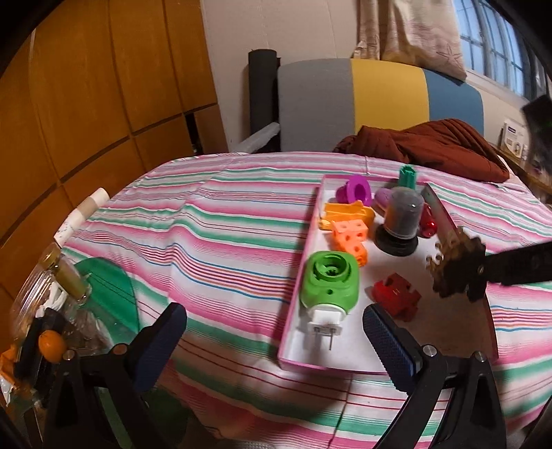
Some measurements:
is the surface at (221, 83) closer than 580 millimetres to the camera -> no
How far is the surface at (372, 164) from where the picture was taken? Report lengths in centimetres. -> 42.1 centimetres
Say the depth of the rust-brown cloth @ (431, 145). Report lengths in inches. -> 15.9 inches
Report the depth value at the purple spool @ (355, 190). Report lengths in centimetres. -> 28.4 centimetres
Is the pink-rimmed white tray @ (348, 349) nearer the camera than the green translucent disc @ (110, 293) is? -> yes
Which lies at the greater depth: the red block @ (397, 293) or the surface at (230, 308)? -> the surface at (230, 308)
